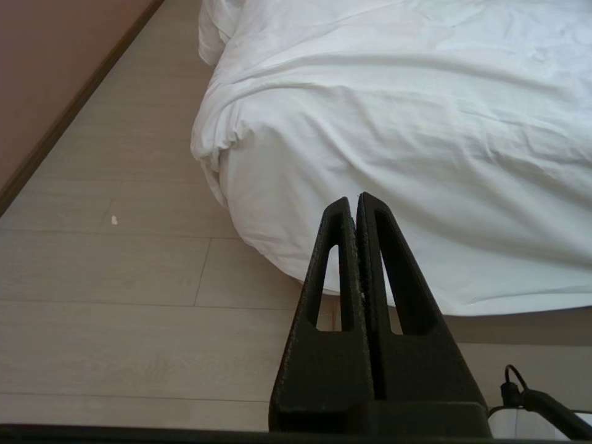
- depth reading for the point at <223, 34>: 75.5 centimeters
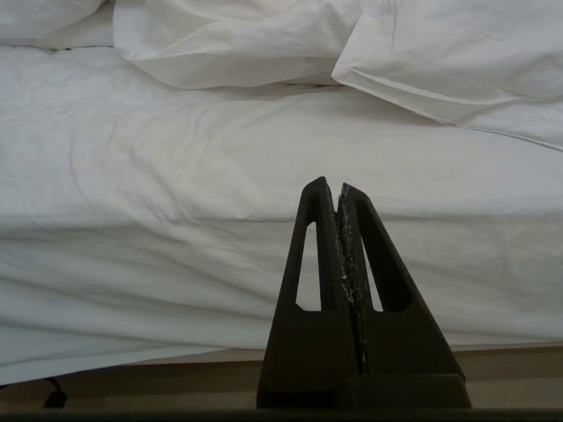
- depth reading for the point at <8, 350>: 50.4 centimeters
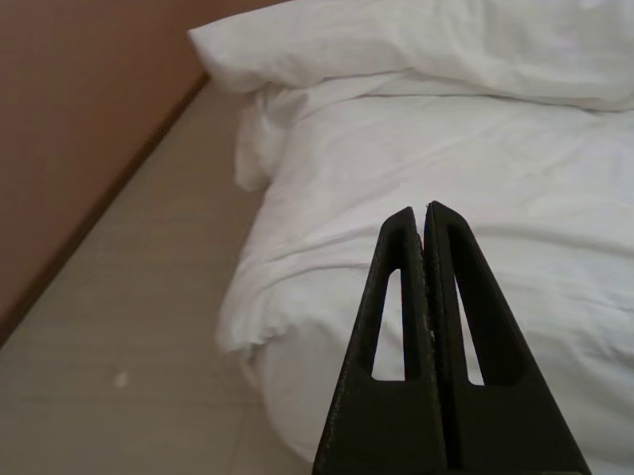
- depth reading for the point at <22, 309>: 122.7 centimeters
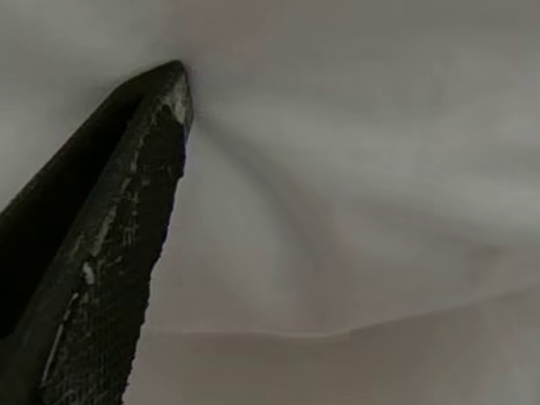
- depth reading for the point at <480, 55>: 11.6 centimeters
